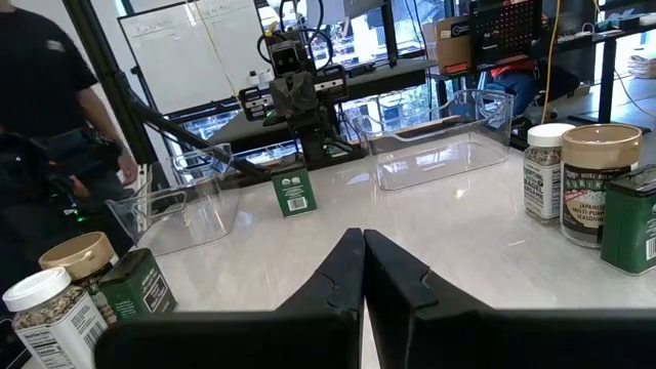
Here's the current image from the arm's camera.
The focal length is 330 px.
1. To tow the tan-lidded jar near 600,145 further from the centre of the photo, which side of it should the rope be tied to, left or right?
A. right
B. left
A
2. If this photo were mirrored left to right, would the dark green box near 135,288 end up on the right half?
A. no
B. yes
B
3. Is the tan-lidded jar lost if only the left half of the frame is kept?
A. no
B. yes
B
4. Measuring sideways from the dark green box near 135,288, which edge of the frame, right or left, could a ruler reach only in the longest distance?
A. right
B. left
A
